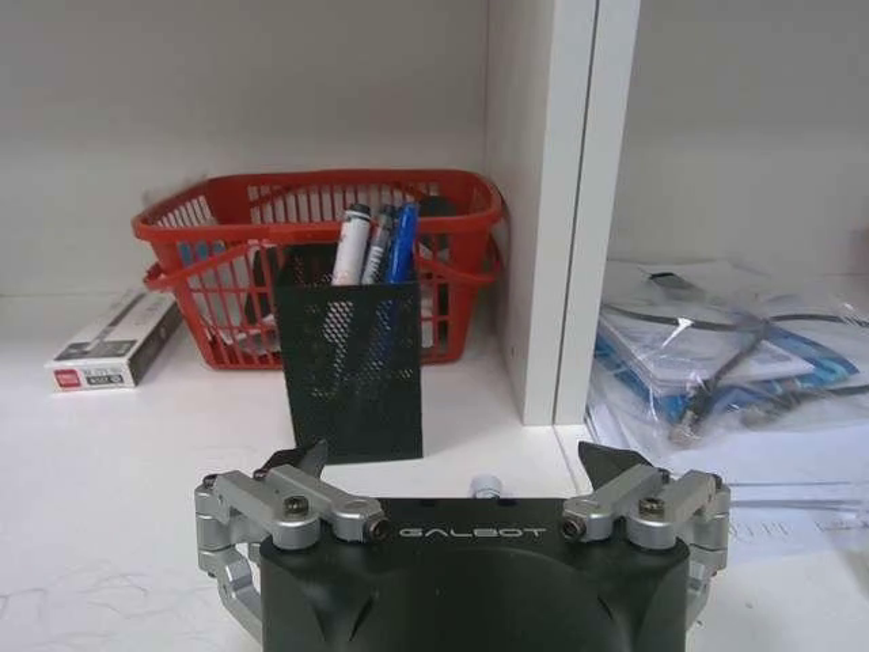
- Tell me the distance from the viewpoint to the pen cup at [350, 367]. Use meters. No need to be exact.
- Looks like 0.28 meters.
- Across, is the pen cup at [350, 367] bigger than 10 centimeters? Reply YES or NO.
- NO
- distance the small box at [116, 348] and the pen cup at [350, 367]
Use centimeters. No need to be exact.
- Looks like 22 centimeters.
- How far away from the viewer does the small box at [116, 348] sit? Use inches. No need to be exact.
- Roughly 15 inches.
